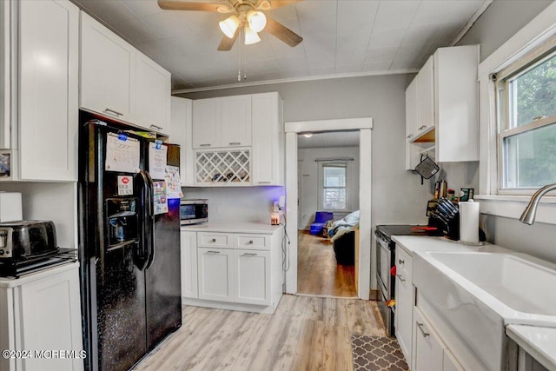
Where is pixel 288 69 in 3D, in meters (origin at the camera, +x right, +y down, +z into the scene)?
(0.12, -1.28, 2.75)

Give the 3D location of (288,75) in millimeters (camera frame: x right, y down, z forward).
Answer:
(126, -1282, 2887)

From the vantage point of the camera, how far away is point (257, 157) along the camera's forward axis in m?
2.79

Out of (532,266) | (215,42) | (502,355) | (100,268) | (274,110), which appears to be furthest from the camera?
(274,110)

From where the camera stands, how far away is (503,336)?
0.69 meters

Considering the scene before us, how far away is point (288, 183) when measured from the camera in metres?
2.98

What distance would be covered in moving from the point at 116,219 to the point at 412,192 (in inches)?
109

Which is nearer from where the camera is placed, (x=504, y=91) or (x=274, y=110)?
(x=504, y=91)

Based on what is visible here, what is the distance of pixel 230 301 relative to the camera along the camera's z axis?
2.56 meters

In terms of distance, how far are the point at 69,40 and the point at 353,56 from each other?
224 cm

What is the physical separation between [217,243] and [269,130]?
134cm

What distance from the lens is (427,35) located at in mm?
2123

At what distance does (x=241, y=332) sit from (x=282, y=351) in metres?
0.45

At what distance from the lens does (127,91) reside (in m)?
1.81

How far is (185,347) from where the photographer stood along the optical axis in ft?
6.51

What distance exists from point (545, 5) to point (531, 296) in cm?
146

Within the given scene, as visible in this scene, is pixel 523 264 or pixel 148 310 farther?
pixel 148 310

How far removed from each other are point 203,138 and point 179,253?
1.37 metres

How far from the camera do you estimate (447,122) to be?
1879mm

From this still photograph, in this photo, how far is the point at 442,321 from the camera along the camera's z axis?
3.67 feet

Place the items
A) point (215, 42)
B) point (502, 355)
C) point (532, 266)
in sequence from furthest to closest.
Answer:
point (215, 42) > point (532, 266) > point (502, 355)

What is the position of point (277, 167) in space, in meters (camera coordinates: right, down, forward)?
(0.00, -0.20, 2.77)

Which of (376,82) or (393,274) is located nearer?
(393,274)
